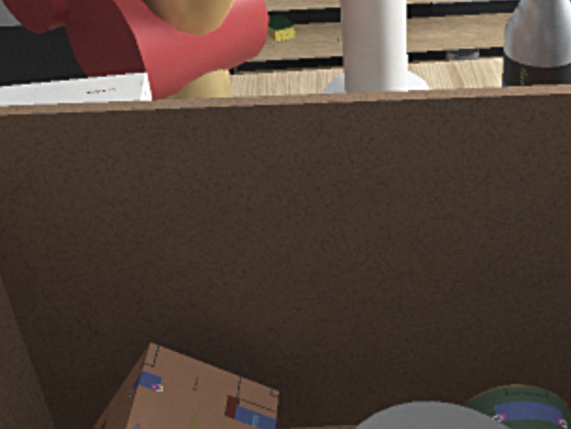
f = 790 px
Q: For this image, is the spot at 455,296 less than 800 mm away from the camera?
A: yep
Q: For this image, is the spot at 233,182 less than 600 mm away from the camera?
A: yep
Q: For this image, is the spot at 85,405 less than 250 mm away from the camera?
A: nope
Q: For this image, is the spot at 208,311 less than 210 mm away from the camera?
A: nope
